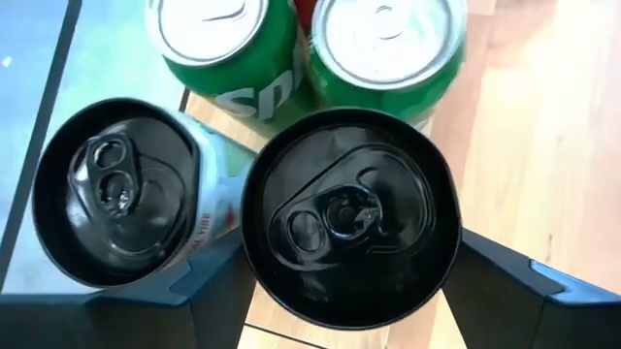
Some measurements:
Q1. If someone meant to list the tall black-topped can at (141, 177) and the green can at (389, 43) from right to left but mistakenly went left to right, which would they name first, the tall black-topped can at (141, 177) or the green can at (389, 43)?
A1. the tall black-topped can

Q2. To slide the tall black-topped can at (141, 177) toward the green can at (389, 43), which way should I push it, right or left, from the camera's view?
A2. right

